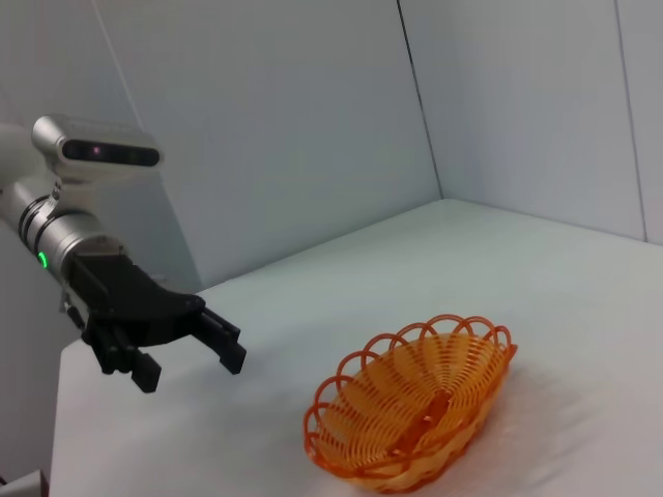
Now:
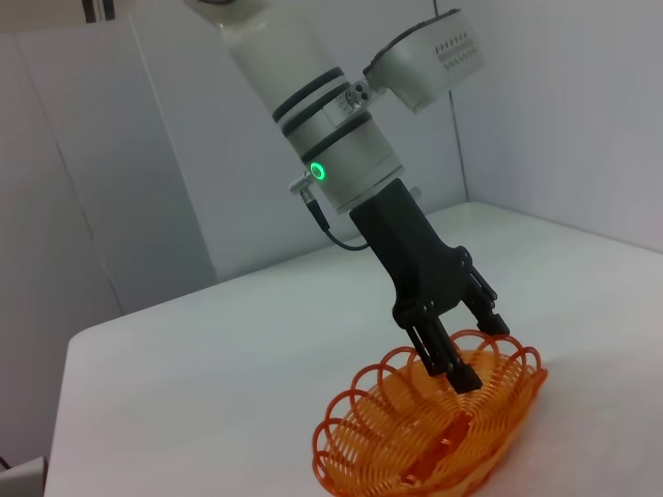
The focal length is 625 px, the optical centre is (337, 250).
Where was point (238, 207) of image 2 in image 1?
[221, 214]
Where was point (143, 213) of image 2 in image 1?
[127, 226]
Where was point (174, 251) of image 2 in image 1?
[159, 261]
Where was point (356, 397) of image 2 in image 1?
[342, 382]
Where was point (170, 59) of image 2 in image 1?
[148, 74]
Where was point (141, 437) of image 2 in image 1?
[140, 435]
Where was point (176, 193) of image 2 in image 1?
[159, 204]
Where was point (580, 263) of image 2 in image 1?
[548, 250]
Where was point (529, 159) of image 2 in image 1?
[497, 155]
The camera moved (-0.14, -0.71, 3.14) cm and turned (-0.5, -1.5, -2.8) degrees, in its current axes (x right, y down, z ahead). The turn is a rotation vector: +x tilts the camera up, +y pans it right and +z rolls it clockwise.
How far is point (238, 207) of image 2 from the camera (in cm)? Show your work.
Same point in image 1: (221, 214)
Lens distortion: small
Corrected for the turn = (221, 214) rotated by (0.5, 1.5, 2.8) degrees = (240, 203)
Disparity in y = 203 − 207 = -4 px, too small to triangulate
Estimated depth ≈ 85.7 cm
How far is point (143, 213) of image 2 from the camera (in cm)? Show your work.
Same point in image 1: (127, 226)
Lens distortion: small
Corrected for the turn = (127, 226) rotated by (0.5, 1.5, 2.8) degrees = (146, 211)
Disparity in x = 146 − 143 = 3 px, too small to triangulate
Estimated depth ≈ 122.9 cm
